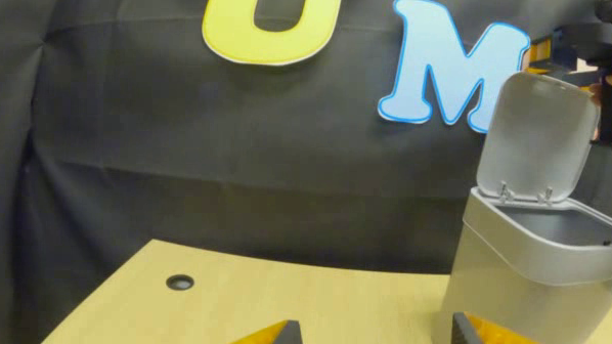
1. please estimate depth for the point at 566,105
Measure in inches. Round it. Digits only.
15
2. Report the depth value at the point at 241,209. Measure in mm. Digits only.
730
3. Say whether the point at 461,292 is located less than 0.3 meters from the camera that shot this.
No.
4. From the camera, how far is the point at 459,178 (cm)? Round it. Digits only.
68
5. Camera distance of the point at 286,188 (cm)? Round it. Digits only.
71
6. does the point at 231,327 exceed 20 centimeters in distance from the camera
Yes.
